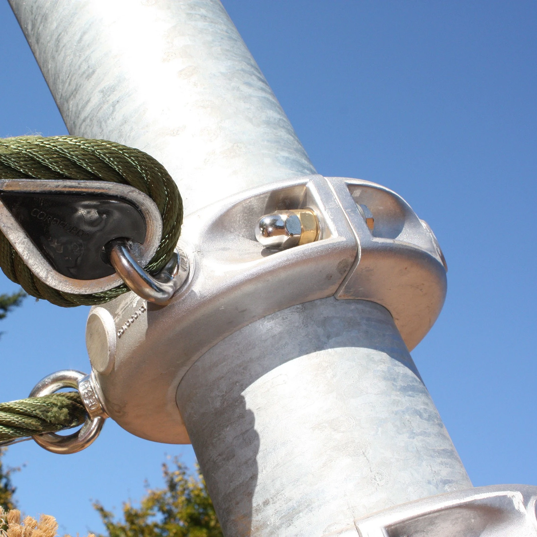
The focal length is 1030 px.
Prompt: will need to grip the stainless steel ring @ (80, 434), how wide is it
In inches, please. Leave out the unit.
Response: 2.0

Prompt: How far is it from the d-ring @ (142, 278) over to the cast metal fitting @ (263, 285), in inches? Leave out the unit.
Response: 2.7

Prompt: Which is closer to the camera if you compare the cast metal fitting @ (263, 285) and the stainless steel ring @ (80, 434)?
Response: cast metal fitting

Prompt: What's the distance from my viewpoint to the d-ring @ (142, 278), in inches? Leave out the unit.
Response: 22.7

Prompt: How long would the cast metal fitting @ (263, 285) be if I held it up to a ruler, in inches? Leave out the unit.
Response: 8.4

